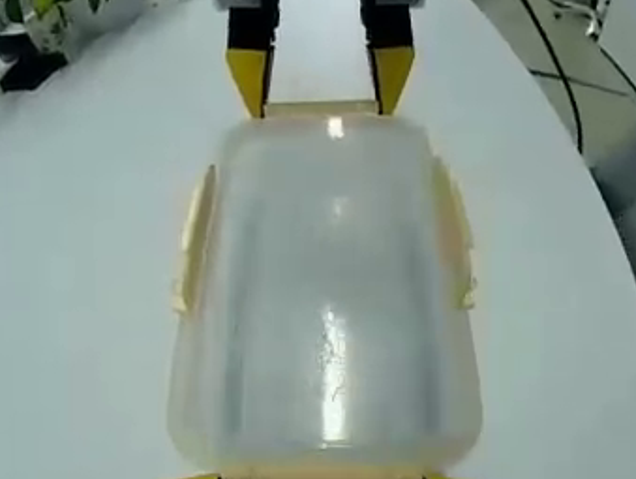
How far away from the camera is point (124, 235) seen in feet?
0.85

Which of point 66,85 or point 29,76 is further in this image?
point 29,76

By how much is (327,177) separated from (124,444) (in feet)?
0.59

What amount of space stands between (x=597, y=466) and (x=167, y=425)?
0.24 meters

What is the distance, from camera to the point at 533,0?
105.28 inches

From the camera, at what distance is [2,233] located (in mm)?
280

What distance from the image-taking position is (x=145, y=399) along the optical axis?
193 millimetres

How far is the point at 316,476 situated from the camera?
0.341 ft

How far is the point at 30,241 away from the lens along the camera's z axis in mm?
269

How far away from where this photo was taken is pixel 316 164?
0.658ft

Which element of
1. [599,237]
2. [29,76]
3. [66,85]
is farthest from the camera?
[29,76]

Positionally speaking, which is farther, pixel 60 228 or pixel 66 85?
pixel 66 85

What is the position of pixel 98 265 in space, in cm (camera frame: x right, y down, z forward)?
(-15.3, 1.4, 24.8)

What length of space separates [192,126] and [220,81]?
7.2 cm

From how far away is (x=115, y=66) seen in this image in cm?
42.8

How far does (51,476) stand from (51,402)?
0.05 meters

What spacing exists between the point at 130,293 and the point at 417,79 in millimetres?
306

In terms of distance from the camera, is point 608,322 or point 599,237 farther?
point 599,237

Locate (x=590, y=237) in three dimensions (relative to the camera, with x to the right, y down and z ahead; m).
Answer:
(0.197, -0.008, 0.240)

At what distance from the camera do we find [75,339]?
0.22 meters

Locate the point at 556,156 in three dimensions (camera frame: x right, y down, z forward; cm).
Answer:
(19.9, -7.6, 28.8)

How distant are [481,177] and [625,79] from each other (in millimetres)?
2866

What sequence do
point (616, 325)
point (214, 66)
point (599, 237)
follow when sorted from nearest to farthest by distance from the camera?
point (616, 325)
point (599, 237)
point (214, 66)
